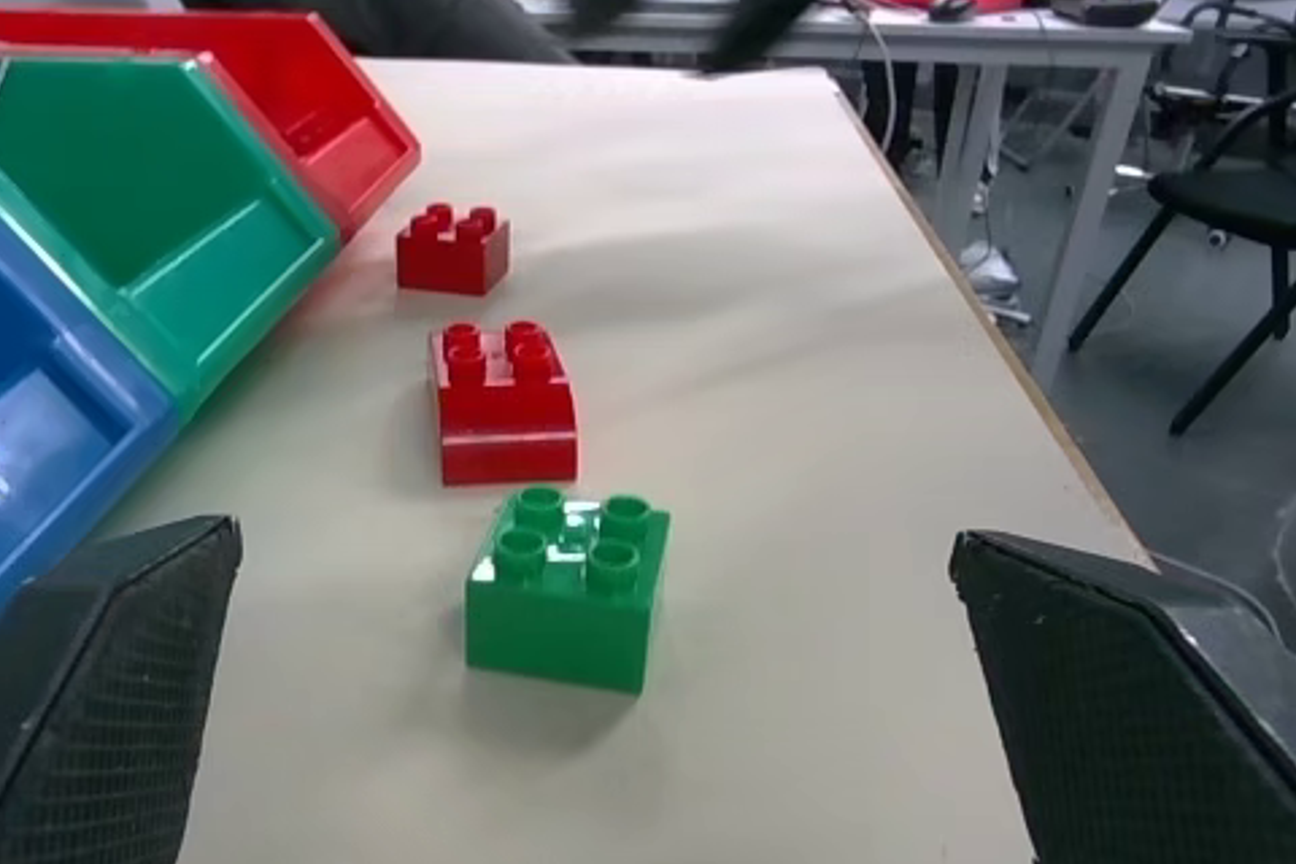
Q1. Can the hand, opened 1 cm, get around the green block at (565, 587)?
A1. nope

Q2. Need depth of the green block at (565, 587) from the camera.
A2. Close to 184 mm.

